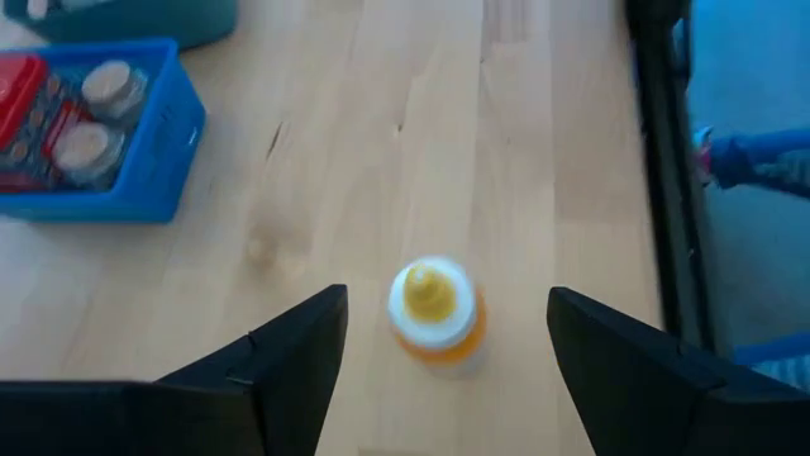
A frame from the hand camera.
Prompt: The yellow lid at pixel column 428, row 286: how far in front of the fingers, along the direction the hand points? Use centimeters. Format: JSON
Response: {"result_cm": 1.2}

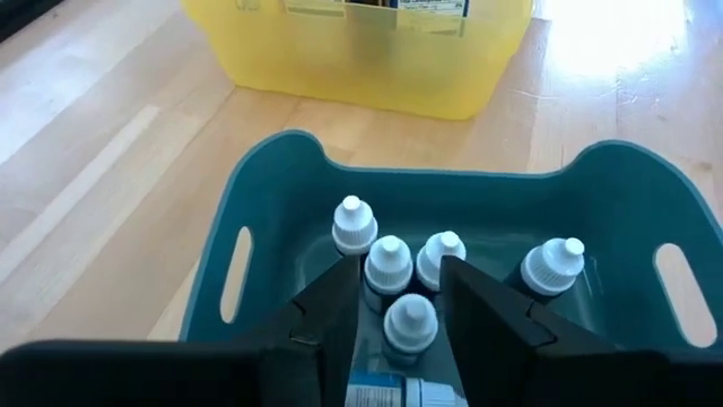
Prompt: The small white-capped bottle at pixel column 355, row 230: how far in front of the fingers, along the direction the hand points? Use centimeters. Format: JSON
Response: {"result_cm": 2.3}

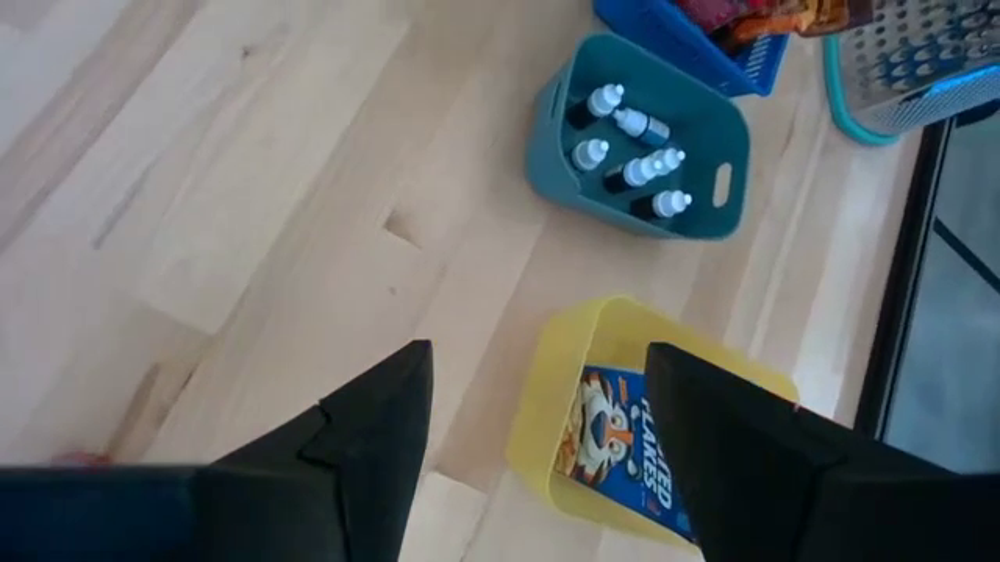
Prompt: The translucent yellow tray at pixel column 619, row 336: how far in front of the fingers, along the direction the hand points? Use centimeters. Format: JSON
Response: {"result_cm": 23.3}

